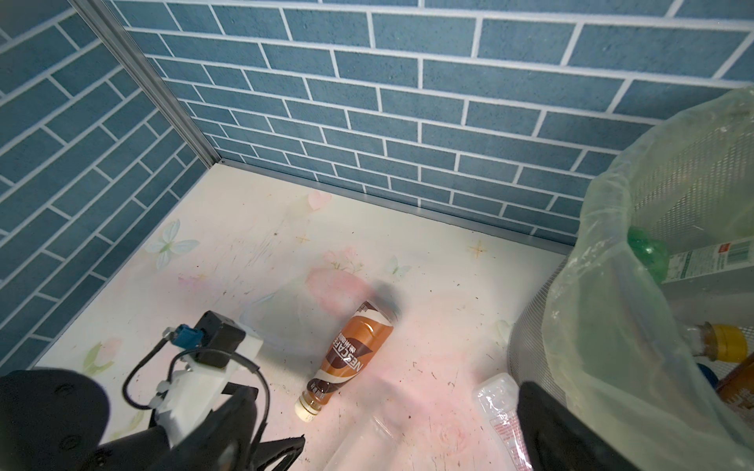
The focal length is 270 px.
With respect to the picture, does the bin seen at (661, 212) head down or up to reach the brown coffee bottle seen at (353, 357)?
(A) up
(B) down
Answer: B
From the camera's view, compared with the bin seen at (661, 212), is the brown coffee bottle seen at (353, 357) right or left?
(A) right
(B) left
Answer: B
